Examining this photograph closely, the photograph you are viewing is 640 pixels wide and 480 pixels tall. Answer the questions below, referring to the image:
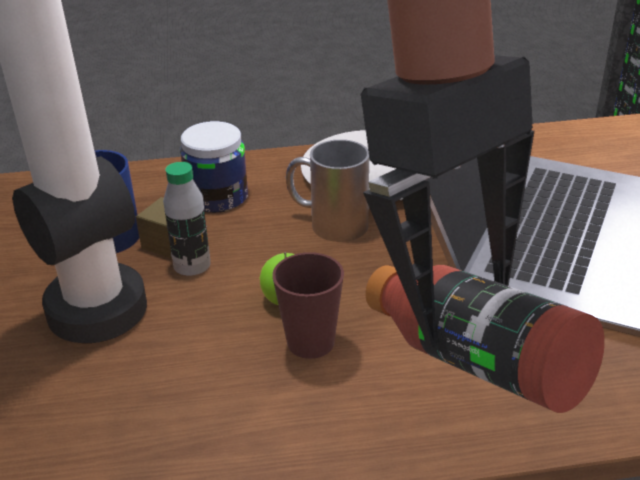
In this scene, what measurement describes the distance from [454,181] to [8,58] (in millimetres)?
509

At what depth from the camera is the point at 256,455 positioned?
2.544 ft

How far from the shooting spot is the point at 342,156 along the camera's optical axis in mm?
1064

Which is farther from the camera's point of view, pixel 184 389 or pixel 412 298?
pixel 184 389

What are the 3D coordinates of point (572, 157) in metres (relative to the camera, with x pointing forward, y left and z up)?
(1.218, -0.373, 0.122)

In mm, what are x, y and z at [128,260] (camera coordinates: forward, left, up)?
(1033, 240, -26)

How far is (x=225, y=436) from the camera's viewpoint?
795 mm

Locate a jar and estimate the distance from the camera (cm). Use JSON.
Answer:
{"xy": [216, 164], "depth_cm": 106.8}

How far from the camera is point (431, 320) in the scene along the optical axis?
17.65 inches

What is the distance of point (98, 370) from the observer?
0.87 m

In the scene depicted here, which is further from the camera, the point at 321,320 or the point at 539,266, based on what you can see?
the point at 539,266

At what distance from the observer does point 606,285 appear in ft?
3.12

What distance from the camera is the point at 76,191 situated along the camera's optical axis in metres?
0.82

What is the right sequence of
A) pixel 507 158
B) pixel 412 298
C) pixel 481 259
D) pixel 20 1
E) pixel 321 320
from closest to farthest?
pixel 412 298 < pixel 507 158 < pixel 20 1 < pixel 321 320 < pixel 481 259

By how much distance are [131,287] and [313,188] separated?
258 mm

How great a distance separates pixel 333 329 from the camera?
0.87m

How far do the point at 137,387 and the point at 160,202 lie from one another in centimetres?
28.0

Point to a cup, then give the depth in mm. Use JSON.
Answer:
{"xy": [309, 310], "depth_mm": 831}

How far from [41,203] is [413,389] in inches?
16.40
